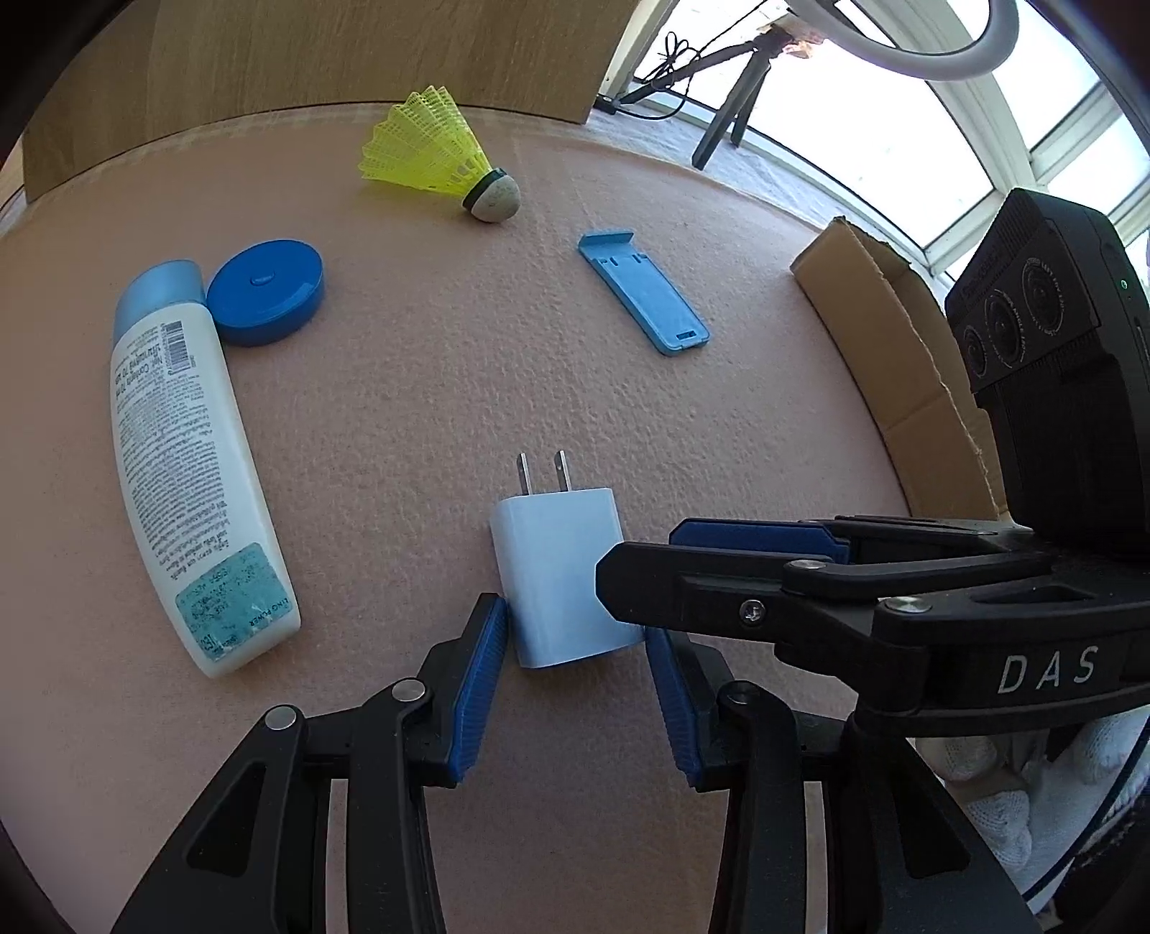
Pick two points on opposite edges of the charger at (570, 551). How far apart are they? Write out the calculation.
Actual size ≈ 3.5 cm
Edge pixels: (499, 567), (621, 541)
Size in pixels = √((621 − 499)² + (567 − 541)²) = 125 px
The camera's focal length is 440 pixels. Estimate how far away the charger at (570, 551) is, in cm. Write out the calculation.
Distance = focal length × actual size ÷ size in pixels = 440 × 3.5 ÷ 125 = 12.3 cm
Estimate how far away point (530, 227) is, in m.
0.20
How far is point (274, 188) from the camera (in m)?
0.15
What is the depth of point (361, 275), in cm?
15.2
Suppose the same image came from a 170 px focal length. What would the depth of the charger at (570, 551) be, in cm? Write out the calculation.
Distance = focal length × actual size ÷ size in pixels = 170 × 3.5 ÷ 125 = 4.8 cm
